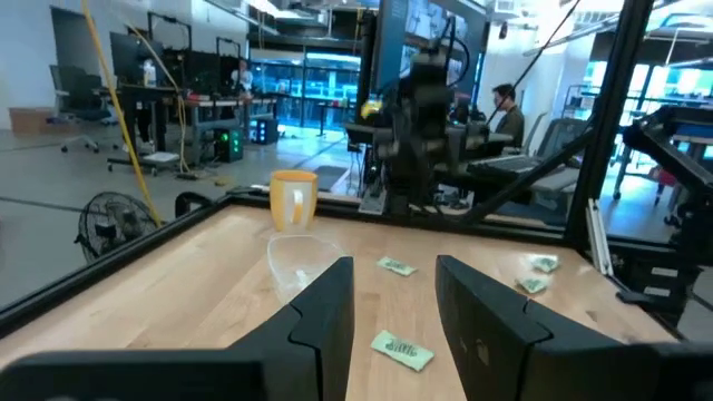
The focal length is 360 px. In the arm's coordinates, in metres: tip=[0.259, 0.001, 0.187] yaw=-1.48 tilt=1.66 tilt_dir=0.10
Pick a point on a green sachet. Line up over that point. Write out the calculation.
Green sachet: at (409, 354)
Going straight down, the gripper lands: below the picture
Error right in the picture ~ 0.060 m
Error up in the picture ~ 0.214 m
Picture right, in the arm's axes = (cos(yaw), sin(yaw)) = (cos(-1.48), sin(-1.48)) = (0.091, -0.996)
Picture up, in the arm's axes = (-sin(yaw), cos(yaw)) = (0.996, 0.091)
Move = error right * picture right + error up * picture up = 0.060 * (0.091, -0.996) + 0.214 * (0.996, 0.091) = (0.219, -0.040) m
Target = tip + move = (0.259, 0.001) + (0.219, -0.040) = (0.478, -0.039) m
Distance to move = sqrt(0.219**2 + (-0.040)**2) = 0.223 m
Lined up already (within 0.02 m)? 0.223 >= 0.02, so no
